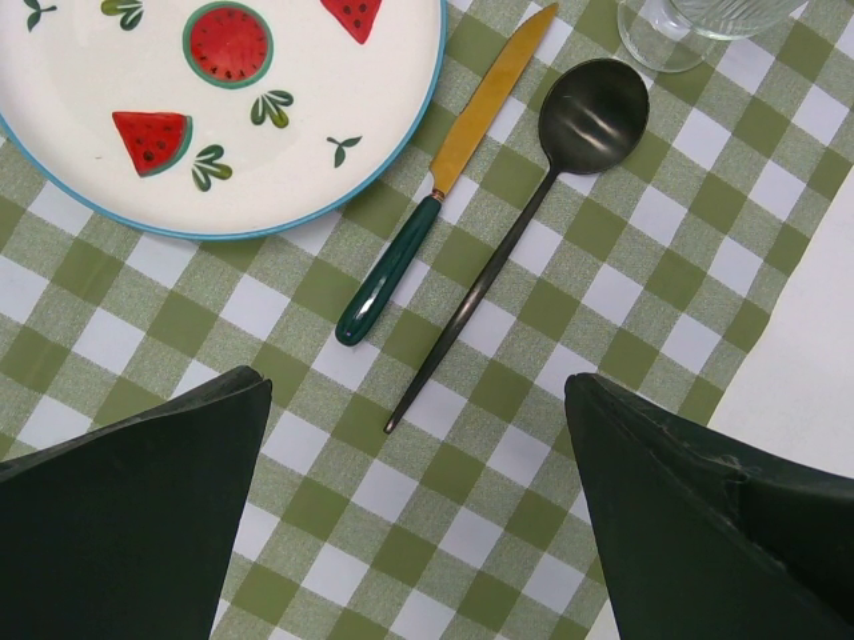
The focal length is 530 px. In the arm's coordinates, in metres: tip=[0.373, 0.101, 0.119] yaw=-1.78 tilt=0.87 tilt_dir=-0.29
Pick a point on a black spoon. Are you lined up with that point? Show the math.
Black spoon: pixel (594, 112)
Going straight down, the gripper lands at: (395, 352)
Gap right in the picture ≈ 0.090 m
Gap up in the picture ≈ 0.114 m
Picture right, in the arm's axes = (cos(yaw), sin(yaw)) = (cos(-1.78), sin(-1.78)) = (-0.208, -0.978)
Picture up, in the arm's axes = (-sin(yaw), cos(yaw)) = (0.978, -0.208)
Move = gap right × picture right + gap up × picture up = 0.090 × (-0.208, -0.978) + 0.114 × (0.978, -0.208) = (0.093, -0.112) m
Goal = tip + move = (0.373, 0.101) + (0.093, -0.112) = (0.466, -0.011) m
Length of the move = √(0.093² + (-0.112)²) = 0.146 m
Lined up (within 0.02 m)? 0.146 ≥ 0.02, so no
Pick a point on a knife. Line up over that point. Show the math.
Knife: pixel (470, 127)
Going straight down, the gripper lands at: (395, 352)
Gap right in the picture ≈ 0.036 m
Gap up in the picture ≈ 0.111 m
Picture right, in the arm's axes = (cos(yaw), sin(yaw)) = (cos(-1.78), sin(-1.78)) = (-0.208, -0.978)
Picture up, in the arm's axes = (-sin(yaw), cos(yaw)) = (0.978, -0.208)
Move = gap right × picture right + gap up × picture up = 0.036 × (-0.208, -0.978) + 0.111 × (0.978, -0.208) = (0.101, -0.058) m
Goal = tip + move = (0.373, 0.101) + (0.101, -0.058) = (0.474, 0.043) m
Length of the move = √(0.101² + (-0.058)²) = 0.116 m
Lined up to begin with (within 0.02 m)? 0.116 ≥ 0.02, so no
